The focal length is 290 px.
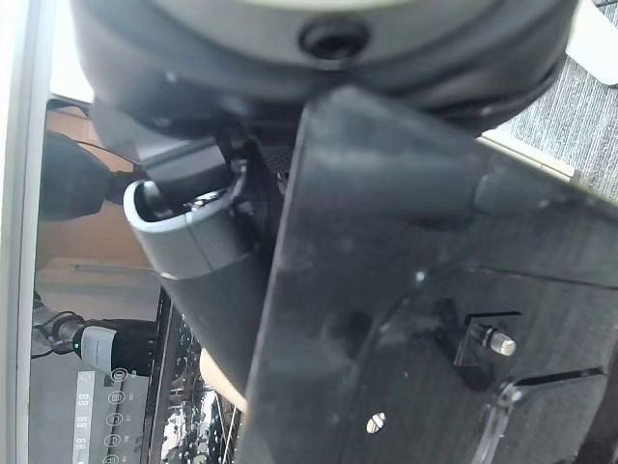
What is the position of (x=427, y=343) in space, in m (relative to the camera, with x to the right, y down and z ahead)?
(0.031, 0.027, 0.077)

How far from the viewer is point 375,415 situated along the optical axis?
2.99 inches

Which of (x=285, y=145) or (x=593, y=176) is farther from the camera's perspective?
(x=593, y=176)

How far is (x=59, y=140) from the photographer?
0.672 ft

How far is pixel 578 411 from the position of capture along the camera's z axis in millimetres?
105

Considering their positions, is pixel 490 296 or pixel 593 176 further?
pixel 593 176

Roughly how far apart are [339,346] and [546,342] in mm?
70

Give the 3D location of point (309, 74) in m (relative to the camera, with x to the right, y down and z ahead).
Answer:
(0.000, -0.025, 0.044)

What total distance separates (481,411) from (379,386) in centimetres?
4.0

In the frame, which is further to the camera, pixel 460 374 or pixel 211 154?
pixel 460 374

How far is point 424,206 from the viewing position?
0.06 metres

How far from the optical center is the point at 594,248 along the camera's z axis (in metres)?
0.09

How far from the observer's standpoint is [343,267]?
6.1 centimetres

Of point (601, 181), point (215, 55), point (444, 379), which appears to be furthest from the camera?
point (601, 181)

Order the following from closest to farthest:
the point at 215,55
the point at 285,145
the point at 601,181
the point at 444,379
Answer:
the point at 215,55, the point at 285,145, the point at 444,379, the point at 601,181

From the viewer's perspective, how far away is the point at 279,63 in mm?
42

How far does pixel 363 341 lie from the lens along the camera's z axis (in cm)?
7.0

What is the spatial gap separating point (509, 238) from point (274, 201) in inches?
2.45

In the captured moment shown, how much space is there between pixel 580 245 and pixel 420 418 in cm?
7.2

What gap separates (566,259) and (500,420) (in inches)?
2.08

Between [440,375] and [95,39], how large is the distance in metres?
0.10

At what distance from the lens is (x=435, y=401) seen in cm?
8.2

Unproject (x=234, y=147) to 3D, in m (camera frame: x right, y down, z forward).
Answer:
(-0.013, -0.017, 0.053)
